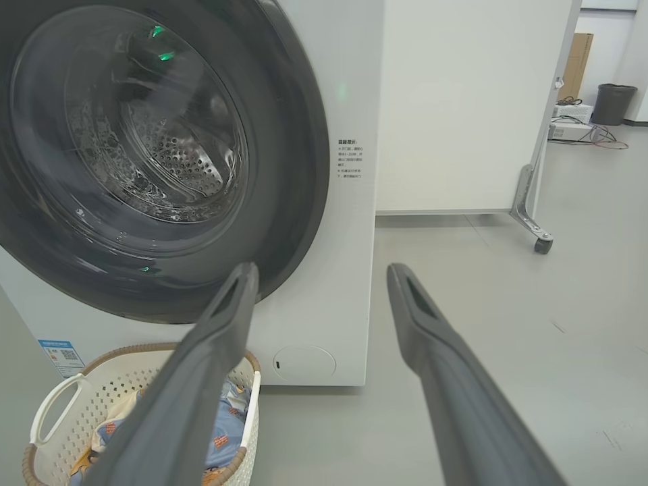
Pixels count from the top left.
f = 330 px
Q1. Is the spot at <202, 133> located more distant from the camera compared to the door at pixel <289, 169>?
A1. Yep.

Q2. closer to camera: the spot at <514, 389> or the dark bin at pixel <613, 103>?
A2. The spot at <514, 389>.

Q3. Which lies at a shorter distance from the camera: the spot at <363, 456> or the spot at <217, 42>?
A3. The spot at <217, 42>.

